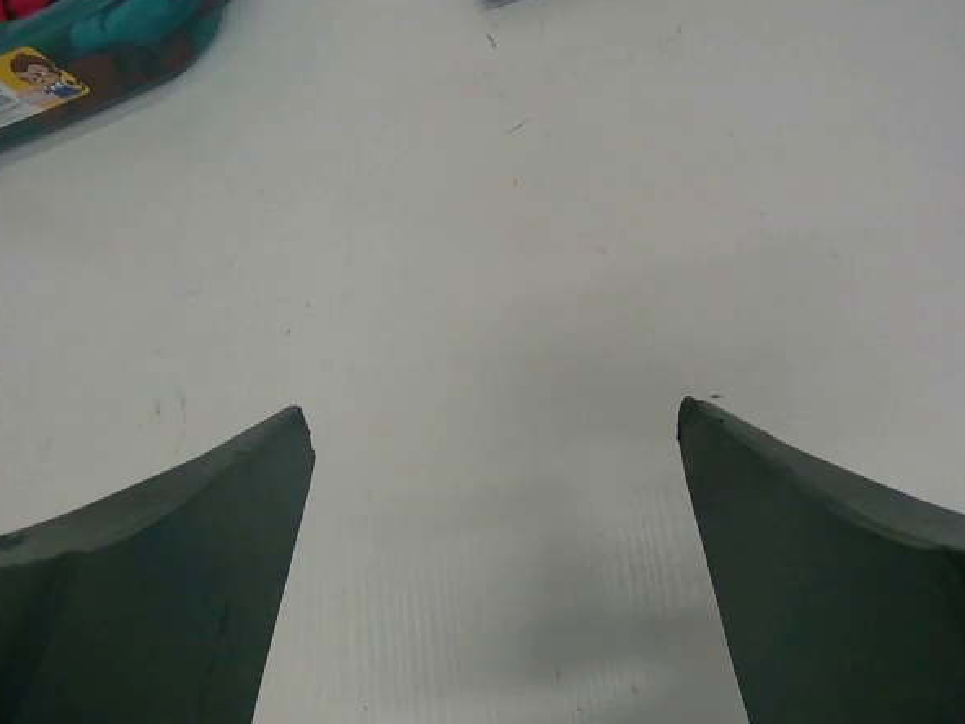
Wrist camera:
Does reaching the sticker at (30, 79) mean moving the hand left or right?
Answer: Left.
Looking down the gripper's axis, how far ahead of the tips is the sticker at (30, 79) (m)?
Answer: 0.314 m.
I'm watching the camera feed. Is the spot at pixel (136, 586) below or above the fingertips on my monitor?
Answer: Below.
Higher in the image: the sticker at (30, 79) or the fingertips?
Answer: The sticker at (30, 79).
